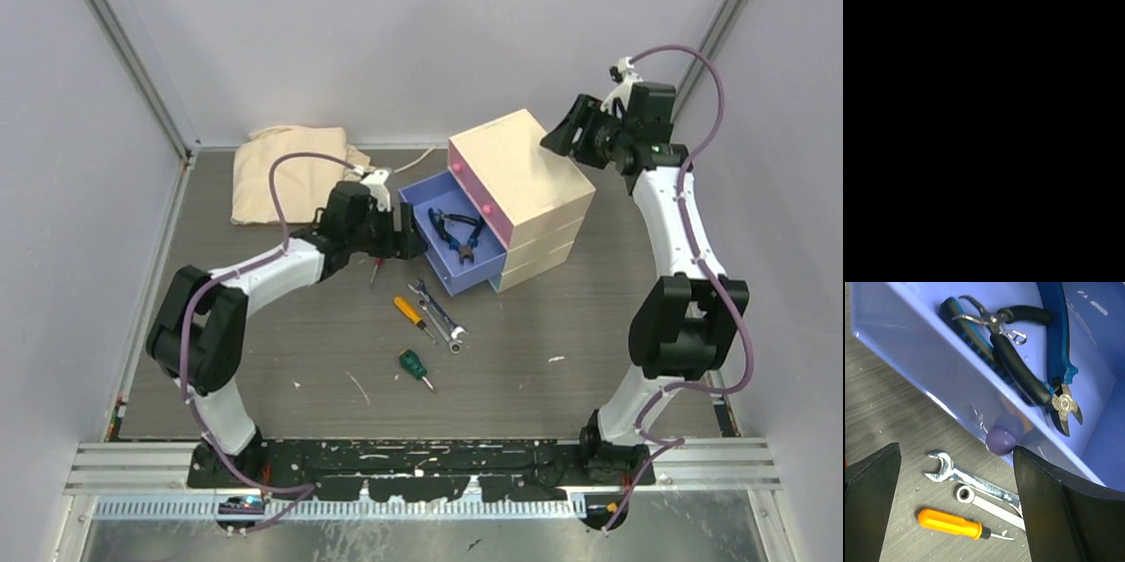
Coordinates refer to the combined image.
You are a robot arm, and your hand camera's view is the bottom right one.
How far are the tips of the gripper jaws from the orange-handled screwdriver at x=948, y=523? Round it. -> 12 cm
